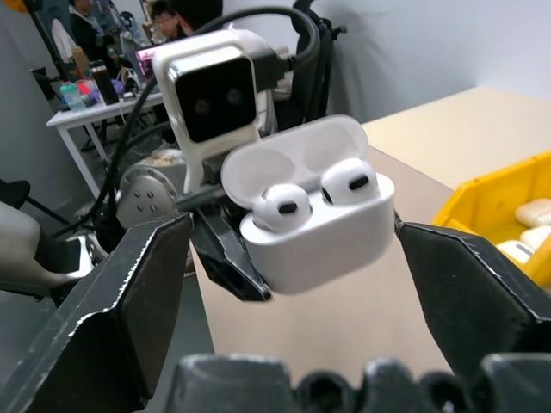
Question: which is nearer, the point at [230, 338] or the point at [199, 151]
Answer: point at [199, 151]

Question: Depth reading at the case at [314, 211] (cm)? Number only.
Answer: 10.8

Question: distance the point at [282, 191] and the case at [314, 211]
Measure in cm. Number only.
Answer: 1.3

Question: What's the z-distance of the yellow bin at [508, 198] from the camera (cm)? Number only.
Answer: 37.5

Question: What's the depth of the point at [440, 237] in this frame (cm)? Number only.
Answer: 8.2

Question: how far the point at [434, 295] from the yellow bin at [508, 198]
Measure in cm. Number only.
Answer: 36.8

Question: What's the distance to the point at [313, 37] from the camera position (cm)? Number only.
Answer: 20.0

